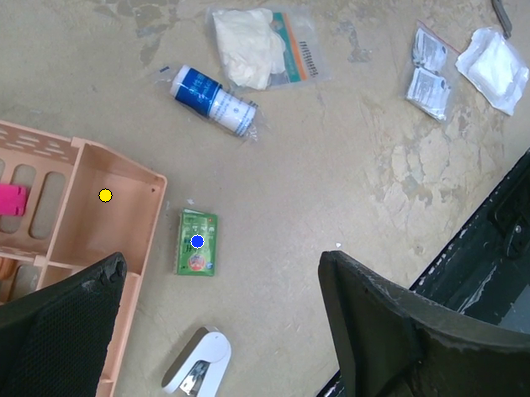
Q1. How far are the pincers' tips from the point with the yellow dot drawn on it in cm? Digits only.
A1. 21.2

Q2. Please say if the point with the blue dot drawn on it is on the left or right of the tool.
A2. left

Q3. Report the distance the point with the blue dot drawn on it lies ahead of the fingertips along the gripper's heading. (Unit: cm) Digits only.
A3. 10.9

